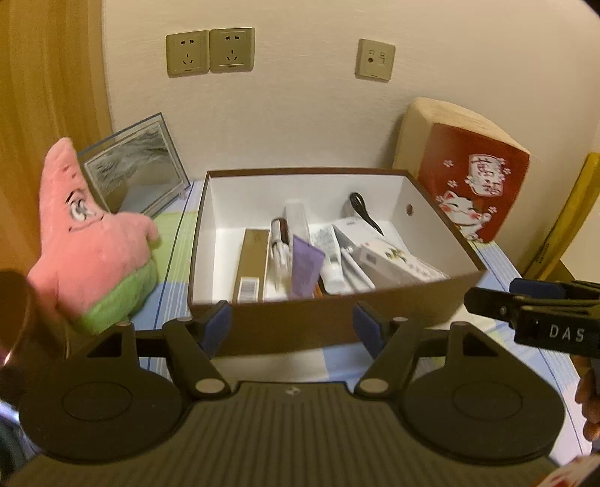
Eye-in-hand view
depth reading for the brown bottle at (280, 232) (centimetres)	38.4
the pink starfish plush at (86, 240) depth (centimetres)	25.0
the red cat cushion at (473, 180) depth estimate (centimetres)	42.2
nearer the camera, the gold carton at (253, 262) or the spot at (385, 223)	gold carton at (253, 262)
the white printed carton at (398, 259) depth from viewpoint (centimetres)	34.0
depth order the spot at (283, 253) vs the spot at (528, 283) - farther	spot at (283, 253)
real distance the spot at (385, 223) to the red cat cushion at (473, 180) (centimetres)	19.4
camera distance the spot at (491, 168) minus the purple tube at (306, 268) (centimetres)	7.2
